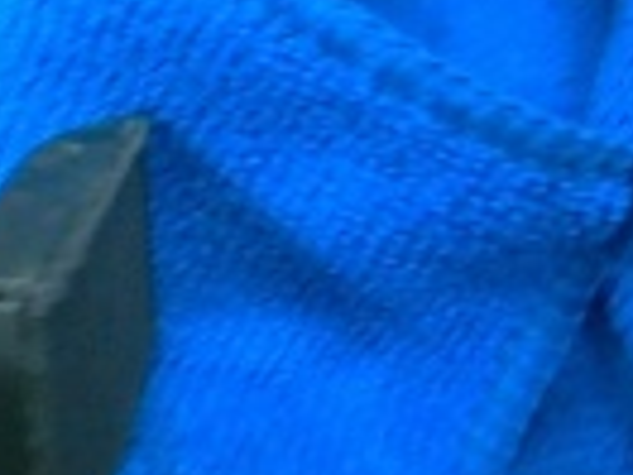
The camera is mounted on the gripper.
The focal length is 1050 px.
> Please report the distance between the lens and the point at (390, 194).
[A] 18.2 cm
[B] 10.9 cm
[B]
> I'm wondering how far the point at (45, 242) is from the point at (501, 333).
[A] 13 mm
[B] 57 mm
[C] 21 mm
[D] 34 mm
[B]
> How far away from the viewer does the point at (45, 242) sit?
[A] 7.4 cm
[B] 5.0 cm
[A]
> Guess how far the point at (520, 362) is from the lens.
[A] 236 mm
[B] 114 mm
[B]
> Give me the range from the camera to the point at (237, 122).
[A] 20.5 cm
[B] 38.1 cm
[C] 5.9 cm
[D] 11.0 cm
[D]
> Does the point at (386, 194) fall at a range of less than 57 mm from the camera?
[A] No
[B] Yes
[A]
